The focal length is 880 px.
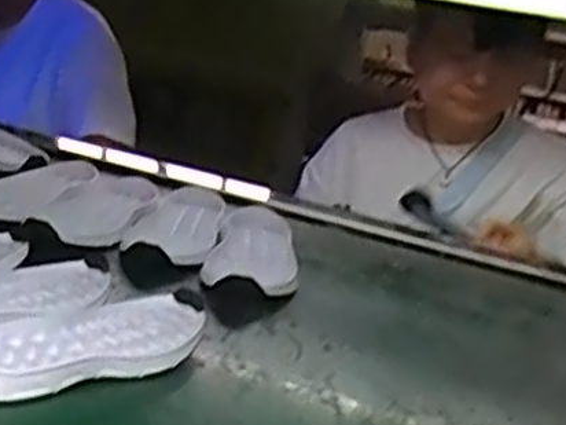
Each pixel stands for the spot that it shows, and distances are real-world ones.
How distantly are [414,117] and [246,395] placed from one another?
90.9cm

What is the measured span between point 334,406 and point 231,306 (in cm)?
14.9

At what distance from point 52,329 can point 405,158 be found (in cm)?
89.9

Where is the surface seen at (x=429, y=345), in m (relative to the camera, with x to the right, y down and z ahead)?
(0.111, 0.107, 0.737)

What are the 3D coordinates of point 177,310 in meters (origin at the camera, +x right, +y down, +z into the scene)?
(-0.077, 0.072, 0.643)

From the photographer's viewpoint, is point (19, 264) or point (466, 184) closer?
point (19, 264)

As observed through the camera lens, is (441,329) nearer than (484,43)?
Yes

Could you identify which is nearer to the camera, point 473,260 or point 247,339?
point 247,339

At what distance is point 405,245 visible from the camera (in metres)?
0.984

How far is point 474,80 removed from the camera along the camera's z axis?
4.117 feet

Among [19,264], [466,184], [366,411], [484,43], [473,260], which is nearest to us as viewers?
[366,411]

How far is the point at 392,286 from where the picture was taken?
0.848 meters

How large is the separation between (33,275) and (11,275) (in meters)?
0.018

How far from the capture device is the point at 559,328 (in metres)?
0.824

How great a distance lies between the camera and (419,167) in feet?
4.570

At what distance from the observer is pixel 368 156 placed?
56.48 inches

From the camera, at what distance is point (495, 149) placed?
1.376m

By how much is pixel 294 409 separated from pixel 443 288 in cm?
32.6

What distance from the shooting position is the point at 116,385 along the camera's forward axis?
558 mm

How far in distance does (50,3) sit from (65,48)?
0.317 feet

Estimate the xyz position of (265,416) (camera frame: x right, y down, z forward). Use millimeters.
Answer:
(-12, 129, 565)

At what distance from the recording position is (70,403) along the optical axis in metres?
0.528

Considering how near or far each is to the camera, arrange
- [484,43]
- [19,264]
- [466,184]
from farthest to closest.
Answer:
[466,184] > [484,43] > [19,264]
